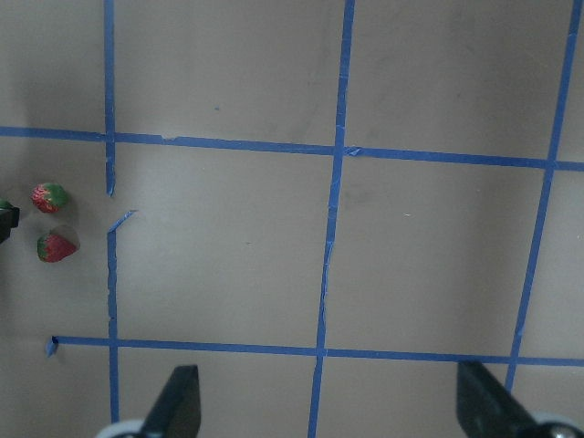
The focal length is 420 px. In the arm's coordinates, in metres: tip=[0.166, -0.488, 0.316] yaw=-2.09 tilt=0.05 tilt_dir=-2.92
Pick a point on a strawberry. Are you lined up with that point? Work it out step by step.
Strawberry: at (49, 196)
Where the gripper would land: (297, 233)
Error right in the picture ≈ -0.252 m
Error up in the picture ≈ 0.050 m
Picture right, in the arm's axes = (cos(yaw), sin(yaw)) = (cos(-2.09), sin(-2.09)) = (-0.496, -0.868)
Picture up, in the arm's axes = (-sin(yaw), cos(yaw)) = (0.868, -0.496)
Move = error right × picture right + error up × picture up = -0.252 × (-0.496, -0.868) + 0.050 × (0.868, -0.496) = (0.168, 0.194) m
Goal = tip + move = (0.166, -0.488) + (0.168, 0.194) = (0.334, -0.294) m
Length of the move = √(0.168² + 0.194²) = 0.257 m
Lined up (within 0.02 m)? 0.257 ≥ 0.02, so no
